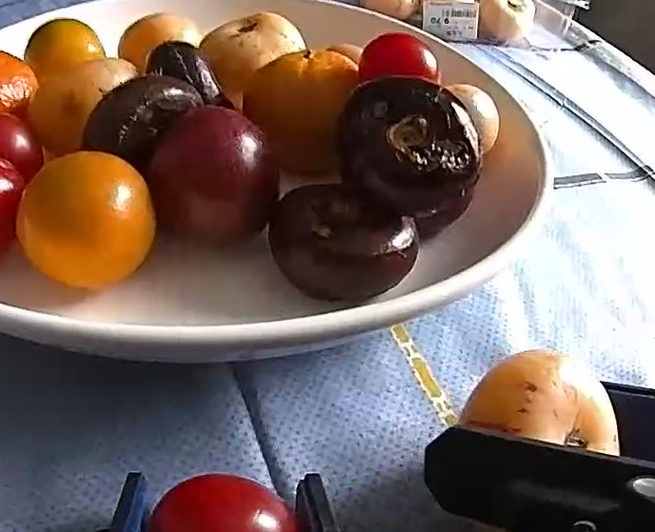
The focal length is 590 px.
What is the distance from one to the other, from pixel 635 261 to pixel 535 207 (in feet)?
0.30

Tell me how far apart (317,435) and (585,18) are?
181.5 cm

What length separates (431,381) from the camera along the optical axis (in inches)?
6.46

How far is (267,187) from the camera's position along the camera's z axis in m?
0.17

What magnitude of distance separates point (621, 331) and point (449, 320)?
2.78 inches

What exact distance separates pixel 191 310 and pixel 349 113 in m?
0.07

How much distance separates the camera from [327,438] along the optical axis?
144mm

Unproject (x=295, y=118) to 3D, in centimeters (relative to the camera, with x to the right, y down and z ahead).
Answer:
(-1.0, -5.0, 19.6)

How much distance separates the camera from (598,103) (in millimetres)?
354

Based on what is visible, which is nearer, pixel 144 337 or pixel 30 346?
pixel 144 337

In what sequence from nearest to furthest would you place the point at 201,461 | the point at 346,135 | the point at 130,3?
the point at 201,461
the point at 346,135
the point at 130,3

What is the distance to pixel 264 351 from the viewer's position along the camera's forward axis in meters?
0.12

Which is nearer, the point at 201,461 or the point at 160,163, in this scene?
the point at 201,461

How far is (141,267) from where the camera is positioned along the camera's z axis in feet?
0.55

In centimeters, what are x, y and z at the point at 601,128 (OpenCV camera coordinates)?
(16.8, -8.7, 32.3)

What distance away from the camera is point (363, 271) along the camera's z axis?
15.7 cm

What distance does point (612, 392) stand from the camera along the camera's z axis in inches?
5.38
